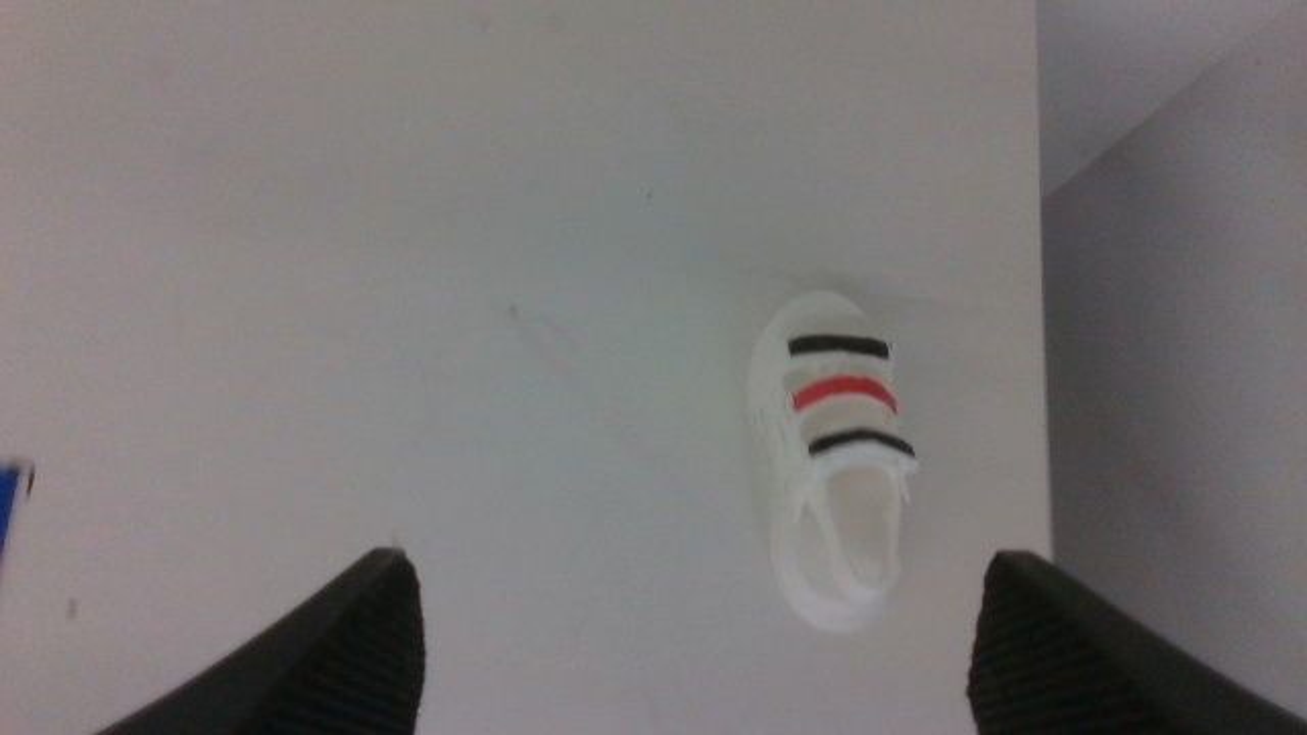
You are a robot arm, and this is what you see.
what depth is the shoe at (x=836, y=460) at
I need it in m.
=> 0.369 m
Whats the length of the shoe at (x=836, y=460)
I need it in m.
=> 0.142 m
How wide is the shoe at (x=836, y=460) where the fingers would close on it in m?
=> 0.058 m
